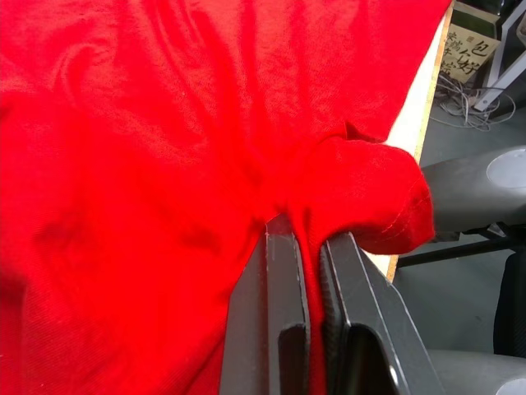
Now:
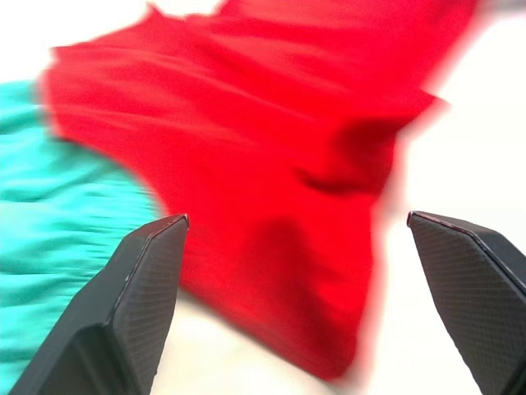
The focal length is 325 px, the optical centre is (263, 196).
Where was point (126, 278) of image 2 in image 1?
on the gripper
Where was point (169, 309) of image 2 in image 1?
on the gripper
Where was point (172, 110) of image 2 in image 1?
out of view
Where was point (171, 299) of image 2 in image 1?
on the gripper
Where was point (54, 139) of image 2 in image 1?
out of view
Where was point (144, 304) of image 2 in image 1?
on the gripper
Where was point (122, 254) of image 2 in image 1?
on the gripper
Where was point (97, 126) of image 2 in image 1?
out of view
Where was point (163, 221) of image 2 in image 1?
on the gripper
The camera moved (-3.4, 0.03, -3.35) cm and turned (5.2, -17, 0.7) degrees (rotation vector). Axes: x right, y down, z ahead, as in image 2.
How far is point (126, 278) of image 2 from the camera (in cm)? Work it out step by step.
Match in image 1: it moves with the camera, so can't triangulate
Depth by eye ≈ 6.4 cm
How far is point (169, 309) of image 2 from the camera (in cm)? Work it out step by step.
Match in image 1: it moves with the camera, so can't triangulate
Depth by eye ≈ 8.4 cm
